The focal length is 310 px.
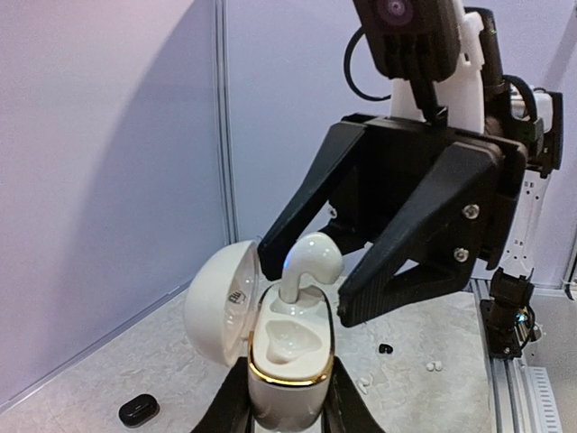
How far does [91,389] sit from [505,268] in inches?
30.10

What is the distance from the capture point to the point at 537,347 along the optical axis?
423 millimetres

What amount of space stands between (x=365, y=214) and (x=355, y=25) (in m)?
0.70

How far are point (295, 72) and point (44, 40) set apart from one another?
610 millimetres

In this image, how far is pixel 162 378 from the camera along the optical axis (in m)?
0.45

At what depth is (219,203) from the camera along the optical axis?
3.085ft

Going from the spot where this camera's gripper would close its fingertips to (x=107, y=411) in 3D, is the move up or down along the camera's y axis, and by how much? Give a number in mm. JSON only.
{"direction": "down", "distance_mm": 264}

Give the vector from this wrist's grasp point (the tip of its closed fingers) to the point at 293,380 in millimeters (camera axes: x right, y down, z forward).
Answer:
(1, -14, -28)

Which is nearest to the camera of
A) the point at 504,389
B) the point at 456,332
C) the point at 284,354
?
the point at 284,354

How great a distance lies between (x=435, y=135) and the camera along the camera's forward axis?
0.12 metres

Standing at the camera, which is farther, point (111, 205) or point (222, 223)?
point (222, 223)

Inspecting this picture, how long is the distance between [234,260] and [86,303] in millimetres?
608

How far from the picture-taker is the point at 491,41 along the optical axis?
0.14 meters

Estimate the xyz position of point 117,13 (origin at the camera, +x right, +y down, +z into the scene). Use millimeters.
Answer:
(-363, -429, 497)

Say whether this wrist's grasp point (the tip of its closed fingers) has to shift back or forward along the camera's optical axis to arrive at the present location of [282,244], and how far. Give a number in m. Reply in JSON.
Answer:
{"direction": "forward", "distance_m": 0.024}

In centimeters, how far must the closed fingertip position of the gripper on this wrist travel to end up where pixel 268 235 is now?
4.9

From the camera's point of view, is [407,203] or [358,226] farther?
[358,226]

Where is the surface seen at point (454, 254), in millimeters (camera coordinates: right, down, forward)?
(74, 19, 120)

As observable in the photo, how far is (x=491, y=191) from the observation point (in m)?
0.10

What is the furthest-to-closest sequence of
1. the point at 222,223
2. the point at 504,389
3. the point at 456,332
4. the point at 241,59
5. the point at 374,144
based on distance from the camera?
the point at 222,223 > the point at 241,59 > the point at 456,332 > the point at 504,389 > the point at 374,144

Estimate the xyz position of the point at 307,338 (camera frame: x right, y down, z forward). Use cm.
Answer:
(0.6, 3.4, 7.9)

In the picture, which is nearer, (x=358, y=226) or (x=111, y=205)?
(x=358, y=226)

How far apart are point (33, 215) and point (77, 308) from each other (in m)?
0.21

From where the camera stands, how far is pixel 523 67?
0.51 m

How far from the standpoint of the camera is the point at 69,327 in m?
0.48

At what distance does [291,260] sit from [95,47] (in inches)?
25.24

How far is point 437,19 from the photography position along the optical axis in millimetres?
87
